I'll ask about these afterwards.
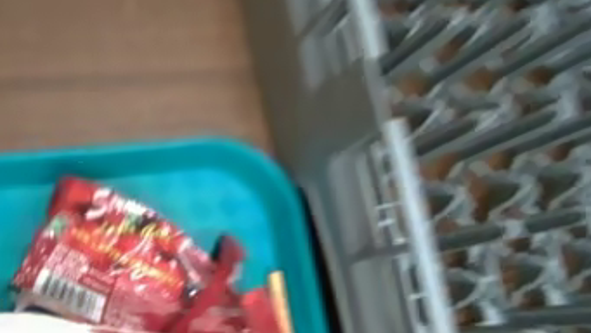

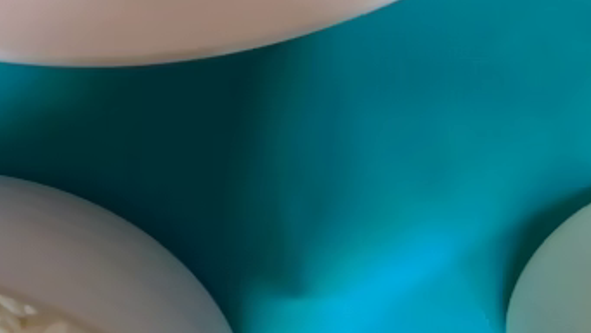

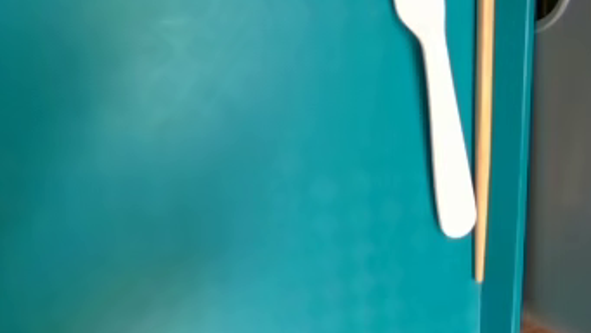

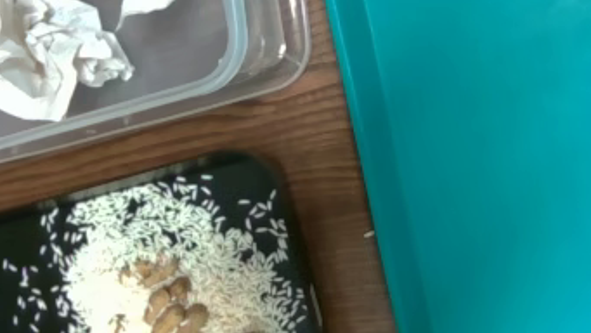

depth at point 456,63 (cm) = 28
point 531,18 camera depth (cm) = 27
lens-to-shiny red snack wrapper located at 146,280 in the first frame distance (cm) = 26
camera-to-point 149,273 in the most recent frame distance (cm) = 33
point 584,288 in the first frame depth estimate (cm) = 38
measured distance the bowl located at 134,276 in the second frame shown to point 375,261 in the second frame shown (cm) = 5
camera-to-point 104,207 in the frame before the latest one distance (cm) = 24
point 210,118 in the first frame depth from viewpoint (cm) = 32
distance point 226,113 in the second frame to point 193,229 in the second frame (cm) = 2
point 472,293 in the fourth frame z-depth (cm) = 29
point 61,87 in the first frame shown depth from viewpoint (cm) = 29
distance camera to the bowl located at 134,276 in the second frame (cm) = 8
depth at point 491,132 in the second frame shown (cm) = 10
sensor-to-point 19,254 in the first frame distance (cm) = 26
